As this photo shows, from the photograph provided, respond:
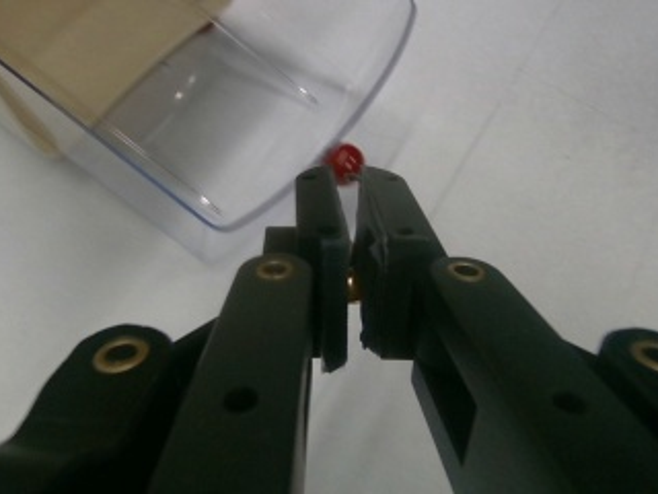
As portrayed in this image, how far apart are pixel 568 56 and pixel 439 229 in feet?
0.448

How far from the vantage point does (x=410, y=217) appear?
0.308 feet

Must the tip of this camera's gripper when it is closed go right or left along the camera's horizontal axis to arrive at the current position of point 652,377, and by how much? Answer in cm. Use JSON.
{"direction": "right", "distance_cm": 3.7}

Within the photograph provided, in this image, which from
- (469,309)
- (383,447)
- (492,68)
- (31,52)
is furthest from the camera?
(492,68)

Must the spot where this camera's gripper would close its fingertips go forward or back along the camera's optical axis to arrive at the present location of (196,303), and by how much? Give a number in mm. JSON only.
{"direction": "forward", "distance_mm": 68}

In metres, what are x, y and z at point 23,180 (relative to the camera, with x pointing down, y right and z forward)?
(-0.030, -0.136, 0.192)

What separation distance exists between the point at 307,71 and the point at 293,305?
0.608 ft

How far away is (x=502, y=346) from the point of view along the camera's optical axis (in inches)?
2.48

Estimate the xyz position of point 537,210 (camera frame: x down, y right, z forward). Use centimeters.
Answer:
(-1.7, 9.7, 21.0)

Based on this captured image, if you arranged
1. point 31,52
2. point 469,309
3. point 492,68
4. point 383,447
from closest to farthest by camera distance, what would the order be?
point 469,309, point 383,447, point 31,52, point 492,68

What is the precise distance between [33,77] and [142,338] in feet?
0.597

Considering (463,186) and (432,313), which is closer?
(432,313)

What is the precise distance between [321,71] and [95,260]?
0.142 meters

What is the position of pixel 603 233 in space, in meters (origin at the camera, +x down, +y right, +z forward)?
(-0.006, 0.127, 0.209)

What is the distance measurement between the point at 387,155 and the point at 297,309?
0.513 ft

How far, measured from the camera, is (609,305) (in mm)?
196

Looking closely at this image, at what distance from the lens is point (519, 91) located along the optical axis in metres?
0.236

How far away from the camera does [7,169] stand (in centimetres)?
19.3

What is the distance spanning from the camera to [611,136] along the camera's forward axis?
9.11 inches

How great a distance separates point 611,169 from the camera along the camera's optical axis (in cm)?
22.3

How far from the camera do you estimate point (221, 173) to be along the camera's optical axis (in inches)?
7.93

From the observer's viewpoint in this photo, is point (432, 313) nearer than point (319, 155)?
Yes

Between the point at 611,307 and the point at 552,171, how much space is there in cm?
6.8

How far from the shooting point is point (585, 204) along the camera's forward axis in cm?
21.4

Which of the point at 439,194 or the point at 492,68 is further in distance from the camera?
the point at 492,68

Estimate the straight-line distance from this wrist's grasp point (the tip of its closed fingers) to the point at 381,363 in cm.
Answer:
7.8

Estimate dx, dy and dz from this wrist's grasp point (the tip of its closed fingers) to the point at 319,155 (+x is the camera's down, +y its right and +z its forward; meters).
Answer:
(-0.049, -0.011, 0.097)
